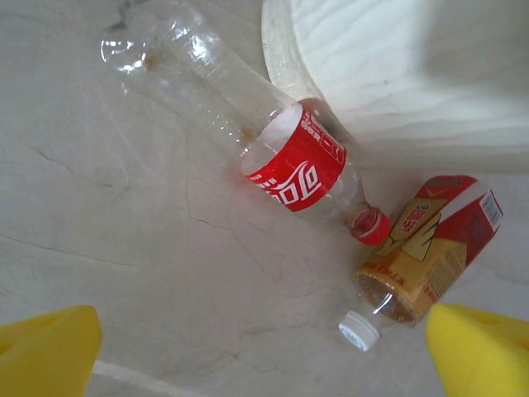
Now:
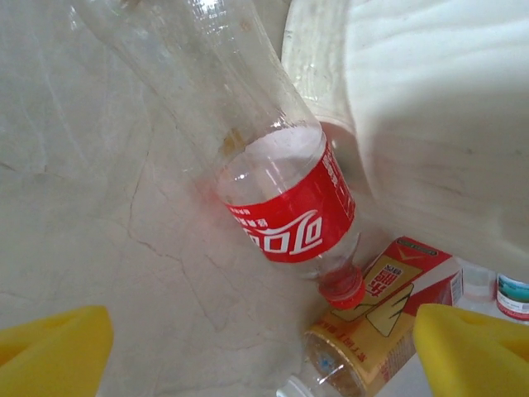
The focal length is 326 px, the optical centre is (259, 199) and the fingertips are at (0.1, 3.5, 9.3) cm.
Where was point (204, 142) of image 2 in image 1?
[224, 141]
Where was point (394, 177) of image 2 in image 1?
[360, 120]
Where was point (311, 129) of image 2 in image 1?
[291, 108]
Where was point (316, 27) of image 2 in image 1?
[278, 35]
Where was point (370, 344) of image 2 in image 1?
[408, 269]
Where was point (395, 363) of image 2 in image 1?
[437, 282]
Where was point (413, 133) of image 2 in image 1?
[353, 83]
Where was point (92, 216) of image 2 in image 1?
[163, 207]
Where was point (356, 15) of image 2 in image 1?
[296, 18]
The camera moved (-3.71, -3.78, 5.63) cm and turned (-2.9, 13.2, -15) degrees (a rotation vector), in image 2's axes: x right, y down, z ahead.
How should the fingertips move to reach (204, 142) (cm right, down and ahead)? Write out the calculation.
In image 1: (224, 141)
Lens distortion: small
Corrected for the turn = (224, 141) rotated by (2.9, -13.2, 15) degrees = (165, 103)
Disparity in x = 165 - 204 = -39 px
Pixels from centre = 165 - 259 = -94 px
Depth = (focal length · move right - pixels from centre · move ahead) / disparity = (326 · (-3.71) - (-94) · 5.63) / (-39) = (-1209.46 - (-529.22)) / (-39) = -680.24 / (-39) = 17.4 cm
Right of the camera = (x - centre x) · depth / focal length = (204 - 259) · 17.4 / 326 = -2.9 cm
Down from the camera = (y - centre y) · depth / focal length = (142 - 199) · 17.4 / 326 = -3.0 cm
Offset = (right, down, depth) - fingertips = (-2.9, -3.0, 17.4) - (0.1, 3.5, 9.3) = (-3.0, -6.5, 8.1) cm
Between the fingers? no
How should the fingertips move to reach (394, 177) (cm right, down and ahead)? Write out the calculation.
In image 1: (360, 120)
Lens distortion: small
Corrected for the turn = (360, 120) rotated by (2.9, -13.2, 15) degrees = (302, 125)
Disparity in x = 302 - 394 = -92 px
Pixels from centre = 302 - 259 = 43 px
Depth = (focal length · move right - pixels from centre · move ahead) / disparity = (326 · (-3.71) - 43 · 5.63) / (-92) = (-1209.46 - 242.09) / (-92) = -1451.55 / (-92) = 15.8 cm
Right of the camera = (x - centre x) · depth / focal length = (394 - 259) · 15.8 / 326 = 6.5 cm
Down from the camera = (y - centre y) · depth / focal length = (177 - 199) · 15.8 / 326 = -1.1 cm
Offset = (right, down, depth) - fingertips = (6.5, -1.1, 15.8) - (0.1, 3.5, 9.3) = (6.4, -4.6, 6.5) cm
Between the fingers? no
